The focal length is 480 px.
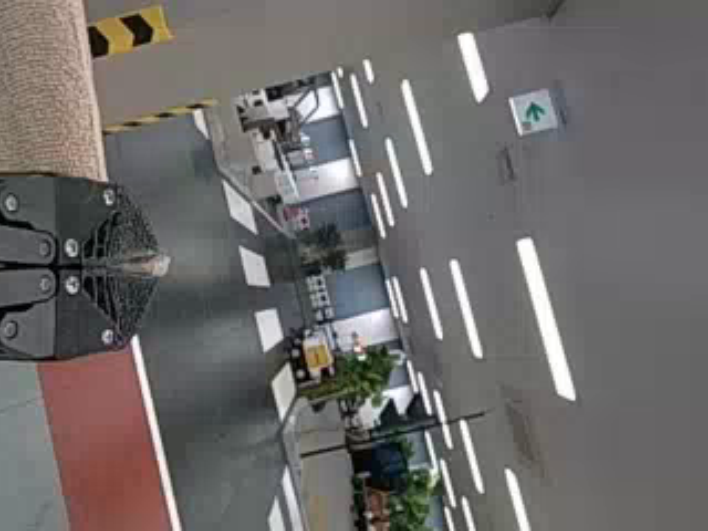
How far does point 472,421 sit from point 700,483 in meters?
5.102

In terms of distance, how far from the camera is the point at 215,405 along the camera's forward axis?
12.539ft

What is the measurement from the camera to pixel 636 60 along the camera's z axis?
2.163 m

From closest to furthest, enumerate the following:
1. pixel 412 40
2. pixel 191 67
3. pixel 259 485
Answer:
pixel 191 67 → pixel 412 40 → pixel 259 485

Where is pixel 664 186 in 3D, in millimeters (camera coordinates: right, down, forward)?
(1353, -344, 2195)

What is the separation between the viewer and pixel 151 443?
2.572 meters

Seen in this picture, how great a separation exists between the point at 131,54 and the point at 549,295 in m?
3.151

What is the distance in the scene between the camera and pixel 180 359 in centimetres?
331.3

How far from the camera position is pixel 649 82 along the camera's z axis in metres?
2.120

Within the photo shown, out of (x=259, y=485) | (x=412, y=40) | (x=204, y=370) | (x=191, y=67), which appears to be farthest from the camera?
(x=259, y=485)

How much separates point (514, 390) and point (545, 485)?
94.8 cm

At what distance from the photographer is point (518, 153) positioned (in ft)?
11.724

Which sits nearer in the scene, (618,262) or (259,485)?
(618,262)

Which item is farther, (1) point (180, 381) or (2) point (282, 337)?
(2) point (282, 337)

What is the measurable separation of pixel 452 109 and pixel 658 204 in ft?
9.438

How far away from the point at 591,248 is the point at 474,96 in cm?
182.9

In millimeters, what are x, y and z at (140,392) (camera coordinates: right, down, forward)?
(-1201, 715, 2605)

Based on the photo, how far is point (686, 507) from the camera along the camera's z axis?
266.9 centimetres

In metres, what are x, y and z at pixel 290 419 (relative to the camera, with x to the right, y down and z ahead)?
(-0.892, 2.147, 6.655)

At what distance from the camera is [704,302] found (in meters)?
2.142

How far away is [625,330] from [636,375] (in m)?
0.255

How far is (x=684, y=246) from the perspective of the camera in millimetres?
2173

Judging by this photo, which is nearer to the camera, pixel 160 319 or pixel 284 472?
pixel 160 319
